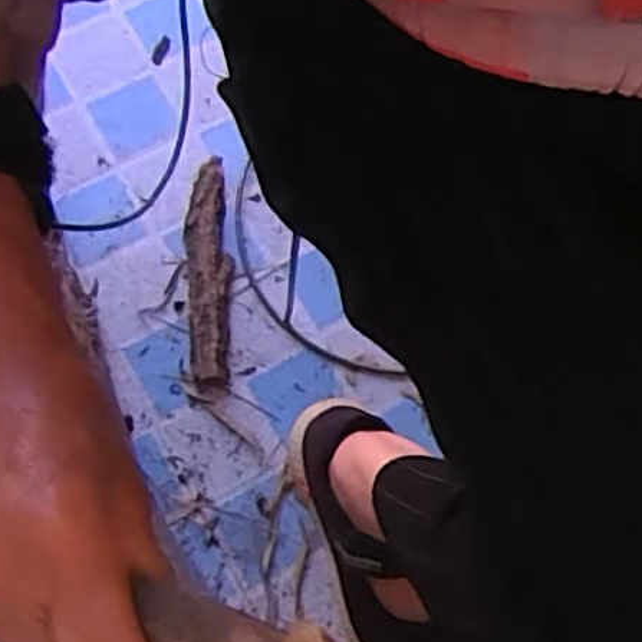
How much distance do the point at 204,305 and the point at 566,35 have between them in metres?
0.475

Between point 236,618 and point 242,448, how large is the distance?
0.481 m

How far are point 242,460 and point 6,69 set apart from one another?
440mm

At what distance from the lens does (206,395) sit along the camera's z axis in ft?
2.301

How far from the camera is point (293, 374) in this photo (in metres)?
0.721

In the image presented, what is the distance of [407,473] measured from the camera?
511mm

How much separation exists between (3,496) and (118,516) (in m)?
0.035

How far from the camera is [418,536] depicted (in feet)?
1.478

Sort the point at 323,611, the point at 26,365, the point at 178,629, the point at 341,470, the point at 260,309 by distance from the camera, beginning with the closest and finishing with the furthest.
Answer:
the point at 178,629 < the point at 26,365 < the point at 341,470 < the point at 323,611 < the point at 260,309

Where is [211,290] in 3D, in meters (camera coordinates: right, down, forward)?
(-0.090, -0.025, 0.722)

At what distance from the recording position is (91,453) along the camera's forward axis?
0.250 m

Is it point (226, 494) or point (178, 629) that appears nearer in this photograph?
point (178, 629)

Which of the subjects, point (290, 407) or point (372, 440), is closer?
point (372, 440)

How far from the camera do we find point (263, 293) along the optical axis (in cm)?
74.8

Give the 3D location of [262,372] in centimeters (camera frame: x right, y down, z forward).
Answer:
(-4.8, 4.2, 71.7)

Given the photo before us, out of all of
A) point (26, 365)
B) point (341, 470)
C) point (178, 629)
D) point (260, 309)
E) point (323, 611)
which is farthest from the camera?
point (260, 309)

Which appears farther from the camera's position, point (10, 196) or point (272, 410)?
point (272, 410)

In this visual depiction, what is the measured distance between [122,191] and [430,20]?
0.515 m

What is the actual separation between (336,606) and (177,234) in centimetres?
33.4

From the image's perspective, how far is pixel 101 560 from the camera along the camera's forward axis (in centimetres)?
22.9

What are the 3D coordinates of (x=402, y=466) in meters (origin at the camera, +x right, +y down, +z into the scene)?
(0.048, 0.086, 0.520)

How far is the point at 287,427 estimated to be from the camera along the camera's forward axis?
27.79 inches

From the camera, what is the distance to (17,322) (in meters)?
0.266
